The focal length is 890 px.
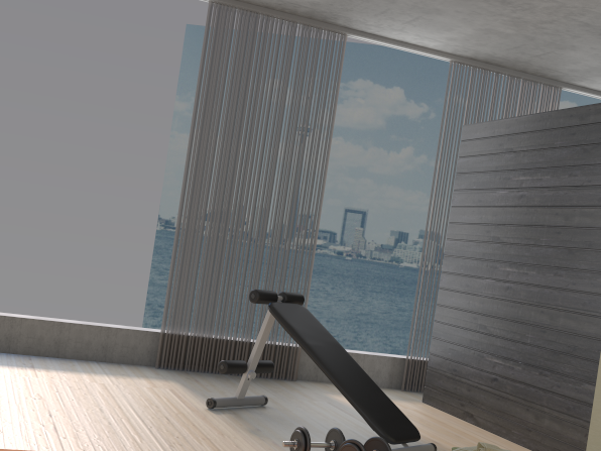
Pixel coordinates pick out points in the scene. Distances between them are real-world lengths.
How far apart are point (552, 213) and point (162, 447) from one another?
288cm

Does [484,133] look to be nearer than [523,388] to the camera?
No

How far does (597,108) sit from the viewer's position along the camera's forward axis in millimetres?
5349

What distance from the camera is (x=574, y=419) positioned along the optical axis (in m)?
5.10

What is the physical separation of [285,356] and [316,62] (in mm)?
2281

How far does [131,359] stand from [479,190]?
2.83m

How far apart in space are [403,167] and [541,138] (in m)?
30.4

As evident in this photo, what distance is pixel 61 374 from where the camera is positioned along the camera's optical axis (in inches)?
226

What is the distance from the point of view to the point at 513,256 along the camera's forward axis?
234 inches

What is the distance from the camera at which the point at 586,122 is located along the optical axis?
543 centimetres

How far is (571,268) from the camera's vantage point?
5.35 metres

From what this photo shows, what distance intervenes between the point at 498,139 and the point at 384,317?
2997 cm

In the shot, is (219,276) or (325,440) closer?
(325,440)

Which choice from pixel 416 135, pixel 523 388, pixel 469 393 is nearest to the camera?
pixel 523 388

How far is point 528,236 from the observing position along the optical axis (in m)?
5.81

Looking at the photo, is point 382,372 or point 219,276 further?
point 382,372

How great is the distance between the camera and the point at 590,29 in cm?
603

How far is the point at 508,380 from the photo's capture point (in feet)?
18.9

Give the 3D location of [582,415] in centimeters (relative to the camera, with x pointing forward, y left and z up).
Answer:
(503, -161, -108)

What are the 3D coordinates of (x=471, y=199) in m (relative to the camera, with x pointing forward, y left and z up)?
(6.57, -1.26, 0.19)

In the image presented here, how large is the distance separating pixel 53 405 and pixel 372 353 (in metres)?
3.19

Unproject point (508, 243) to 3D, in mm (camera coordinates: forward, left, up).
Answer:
(6024, -1410, -124)

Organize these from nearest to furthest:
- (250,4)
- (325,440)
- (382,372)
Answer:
(325,440) < (250,4) < (382,372)
